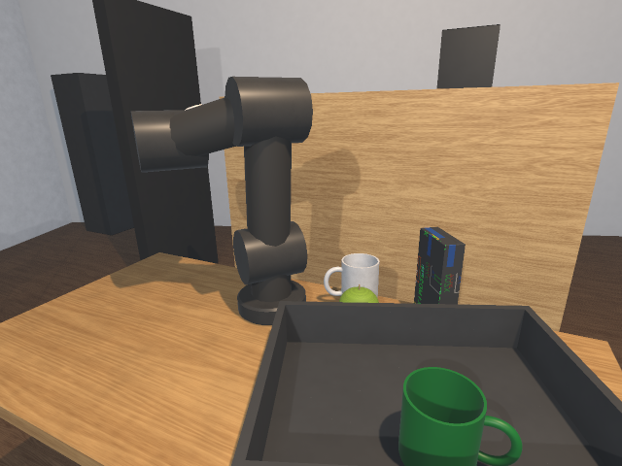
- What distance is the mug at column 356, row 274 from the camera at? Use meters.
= 0.688
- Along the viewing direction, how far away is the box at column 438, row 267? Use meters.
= 0.603
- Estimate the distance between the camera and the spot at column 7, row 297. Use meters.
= 2.119
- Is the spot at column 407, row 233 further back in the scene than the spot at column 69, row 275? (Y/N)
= N
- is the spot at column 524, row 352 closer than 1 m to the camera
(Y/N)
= Y
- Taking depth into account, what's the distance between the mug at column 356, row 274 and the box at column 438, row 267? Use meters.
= 0.154
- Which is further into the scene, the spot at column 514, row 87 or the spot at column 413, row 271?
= spot at column 413, row 271
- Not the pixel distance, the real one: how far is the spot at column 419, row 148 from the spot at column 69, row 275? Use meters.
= 2.418
